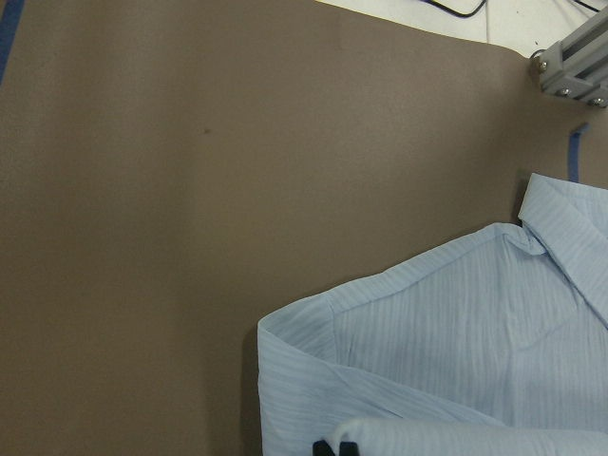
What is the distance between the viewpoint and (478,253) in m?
0.304

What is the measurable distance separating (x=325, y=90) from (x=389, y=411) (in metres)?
0.211

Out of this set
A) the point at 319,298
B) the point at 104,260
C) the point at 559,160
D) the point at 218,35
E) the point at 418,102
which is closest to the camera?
the point at 104,260

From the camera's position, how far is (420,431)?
201 mm

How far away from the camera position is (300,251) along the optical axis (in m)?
0.271

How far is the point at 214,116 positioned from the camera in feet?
0.909

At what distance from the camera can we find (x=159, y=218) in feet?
0.832

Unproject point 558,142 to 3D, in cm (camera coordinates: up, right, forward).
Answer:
(7.0, 20.0, 34.8)

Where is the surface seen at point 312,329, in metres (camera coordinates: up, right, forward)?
(-0.058, 0.004, 0.260)

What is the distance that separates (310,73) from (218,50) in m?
0.063

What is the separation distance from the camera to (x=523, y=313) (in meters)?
0.302

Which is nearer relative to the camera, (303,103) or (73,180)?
(73,180)

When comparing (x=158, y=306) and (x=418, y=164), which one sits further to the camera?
(x=418, y=164)

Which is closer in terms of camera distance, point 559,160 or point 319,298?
point 319,298

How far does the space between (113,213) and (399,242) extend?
0.576 ft

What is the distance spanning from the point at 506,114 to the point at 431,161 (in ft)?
0.270

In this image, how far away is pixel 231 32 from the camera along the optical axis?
11.58 inches

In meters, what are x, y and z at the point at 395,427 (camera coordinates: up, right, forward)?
(-0.088, 0.041, 0.197)

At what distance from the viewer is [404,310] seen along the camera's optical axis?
0.280m

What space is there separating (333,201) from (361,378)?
0.360 feet

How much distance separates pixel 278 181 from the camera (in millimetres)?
278

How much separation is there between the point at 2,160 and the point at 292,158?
0.534 feet

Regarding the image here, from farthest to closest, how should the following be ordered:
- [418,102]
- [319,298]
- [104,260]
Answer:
[418,102]
[319,298]
[104,260]
